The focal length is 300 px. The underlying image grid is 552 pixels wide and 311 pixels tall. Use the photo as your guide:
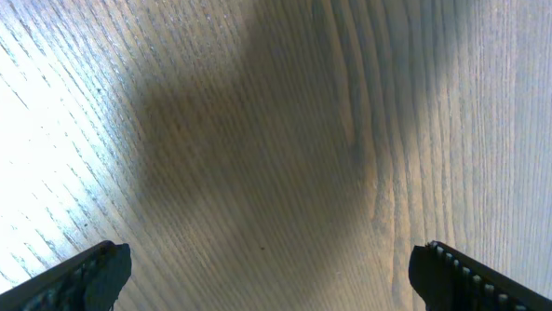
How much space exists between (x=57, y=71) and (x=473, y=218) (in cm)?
30.3

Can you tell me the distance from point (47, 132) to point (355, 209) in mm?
170

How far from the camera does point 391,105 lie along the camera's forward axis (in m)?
0.183

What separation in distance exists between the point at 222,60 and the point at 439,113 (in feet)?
0.491

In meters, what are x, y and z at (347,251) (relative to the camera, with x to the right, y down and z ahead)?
(0.050, 0.067, 0.210)

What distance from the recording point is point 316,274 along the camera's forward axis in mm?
205

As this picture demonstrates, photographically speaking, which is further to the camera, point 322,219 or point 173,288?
point 322,219

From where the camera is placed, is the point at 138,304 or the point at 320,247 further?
the point at 320,247

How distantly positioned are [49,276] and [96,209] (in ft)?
0.246

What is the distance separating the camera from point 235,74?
0.141 meters

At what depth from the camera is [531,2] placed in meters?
0.202

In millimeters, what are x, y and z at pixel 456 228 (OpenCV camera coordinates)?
(151, 61, 253)

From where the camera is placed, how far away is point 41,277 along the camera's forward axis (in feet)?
0.221

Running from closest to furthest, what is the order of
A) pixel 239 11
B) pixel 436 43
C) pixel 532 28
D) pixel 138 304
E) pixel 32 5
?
1. pixel 32 5
2. pixel 239 11
3. pixel 138 304
4. pixel 436 43
5. pixel 532 28

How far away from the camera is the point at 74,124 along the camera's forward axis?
0.401ft

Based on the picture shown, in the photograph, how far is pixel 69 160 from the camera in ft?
0.413

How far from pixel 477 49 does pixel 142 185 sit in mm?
218

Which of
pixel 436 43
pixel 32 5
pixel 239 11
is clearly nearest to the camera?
pixel 32 5

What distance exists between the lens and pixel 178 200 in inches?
5.91

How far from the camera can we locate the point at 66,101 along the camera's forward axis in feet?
0.389

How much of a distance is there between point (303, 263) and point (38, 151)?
0.510ft

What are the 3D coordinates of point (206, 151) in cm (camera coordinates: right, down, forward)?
(-3.4, -0.2, 14.7)

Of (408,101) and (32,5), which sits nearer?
(32,5)
